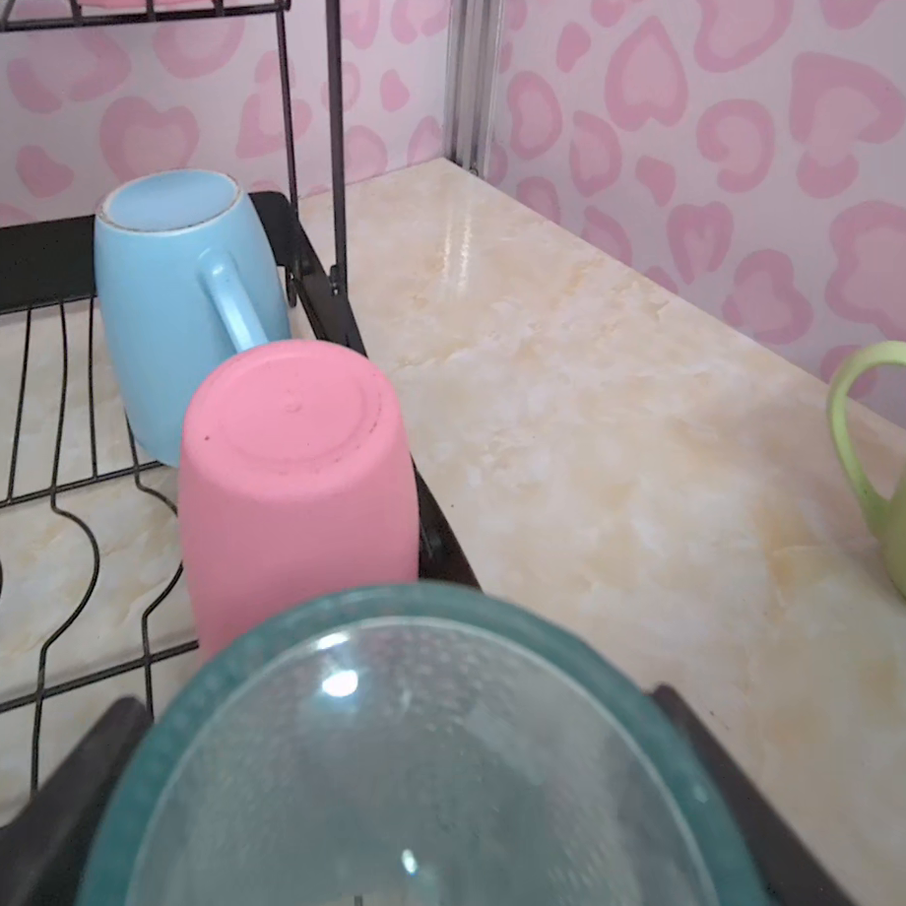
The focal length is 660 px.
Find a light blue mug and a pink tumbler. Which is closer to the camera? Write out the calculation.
Light blue mug: at (188, 286), depth ≈ 25.0 cm
Pink tumbler: at (293, 449), depth ≈ 16.8 cm
Compare the depths: 16.8 < 25.0
Closer: pink tumbler
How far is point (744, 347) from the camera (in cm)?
41.2
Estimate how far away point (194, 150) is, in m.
0.53
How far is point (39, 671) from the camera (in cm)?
23.5
